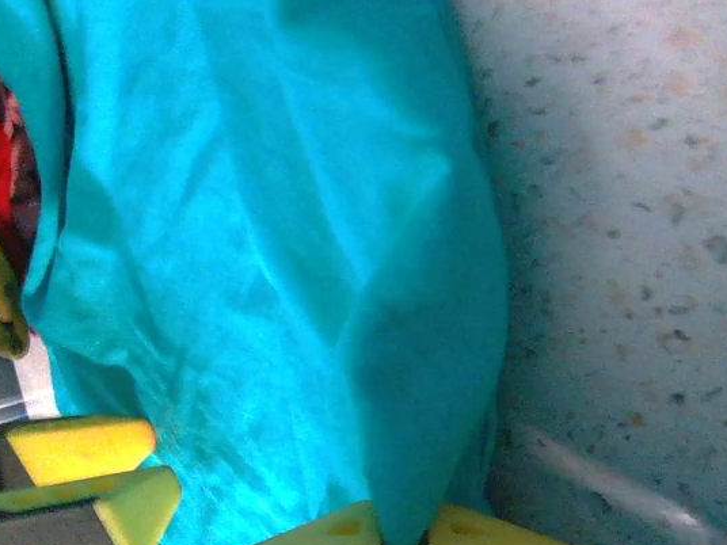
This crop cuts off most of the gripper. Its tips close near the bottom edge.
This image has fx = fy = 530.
**I need to center on the cloth at pixel (266, 275). Shift left or right?
a. left
b. right**
a. left

**What's the remaining forward stroke to the cloth at pixel (266, 275)?
a. 0.073 m
b. 0.254 m
c. 0.136 m**
a. 0.073 m

**End effector frame, image vertical: up or down toward the cloth at pixel (266, 275)?
a. down
b. up**
b. up

